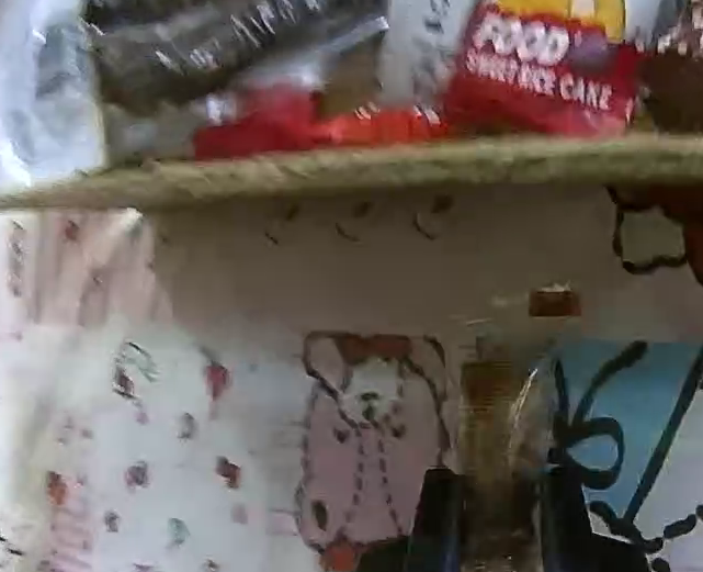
Q1. Depth to the dark chocolate pack near column 234, row 6, please. Answer in millimetres.
A1. It's about 158 millimeters away.

Q2. Give me the difference in range between the surface at column 158, row 341 and the surface at column 691, row 535, the first being farther. Answer in millimetres.
A2. It's 86 millimeters deeper.

Q3. Depth to the brown snack near column 499, row 456, please. Answer in millimetres.
A3. Its depth is about 118 millimeters.

Q4. So how far away from us is the surface at column 288, row 516 in this picture in millimetres?
A4. Depth: 167 millimeters.

Q5. Looking at this photo, is the surface at column 701, row 222 farther from the camera than the surface at column 170, row 349? Write 1 for yes and 0 for no.
A5. 0

Q6. What's the range from the camera to the surface at column 33, row 461 in millimetres?
A6. The depth is 227 millimeters.

